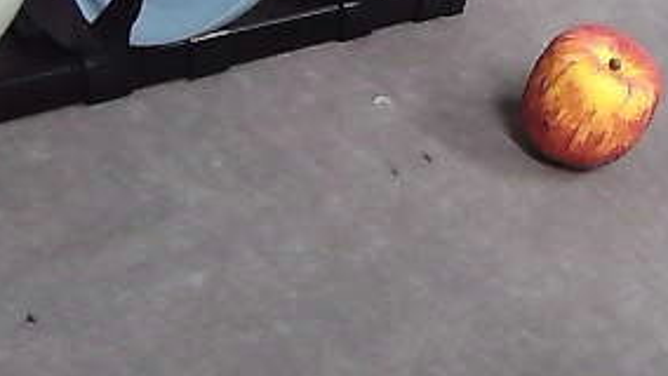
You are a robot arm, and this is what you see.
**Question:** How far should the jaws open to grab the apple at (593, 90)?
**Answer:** Just about 0.068 m.

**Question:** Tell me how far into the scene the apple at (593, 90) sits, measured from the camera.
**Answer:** The camera is 0.554 m from the apple at (593, 90).

